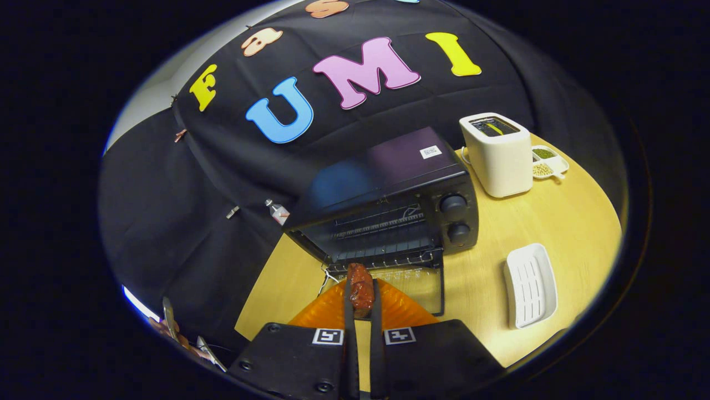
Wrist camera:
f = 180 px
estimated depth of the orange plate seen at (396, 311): 0.089 metres
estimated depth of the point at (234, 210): 0.897 metres
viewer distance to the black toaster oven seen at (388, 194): 0.226 metres
